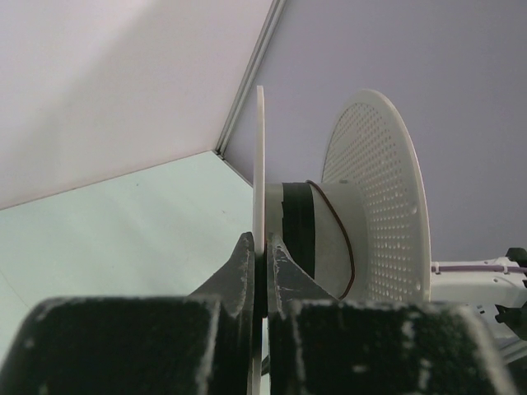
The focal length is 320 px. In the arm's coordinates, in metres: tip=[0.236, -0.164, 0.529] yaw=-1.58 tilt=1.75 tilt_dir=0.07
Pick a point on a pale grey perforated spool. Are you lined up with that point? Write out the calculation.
Pale grey perforated spool: pixel (370, 154)
Where the gripper would land, going straight down: below the image
Offset right in the image ≈ 0.055 m
Offset up in the image ≈ 0.054 m
Image right, in the arm's axes = (cos(yaw), sin(yaw)) = (cos(-1.58), sin(-1.58)) = (-0.009, -1.000)
Image up, in the arm's axes = (-sin(yaw), cos(yaw)) = (1.000, -0.009)
Move = offset right * image right + offset up * image up = 0.055 * (-0.009, -1.000) + 0.054 * (1.000, -0.009) = (0.054, -0.055) m
Goal = tip + move = (0.236, -0.164) + (0.054, -0.055) = (0.290, -0.219) m
Distance to move = sqrt(0.054^2 + (-0.055)^2) = 0.077 m
Lined up (within 0.02 m)? 0.077 >= 0.02, so no
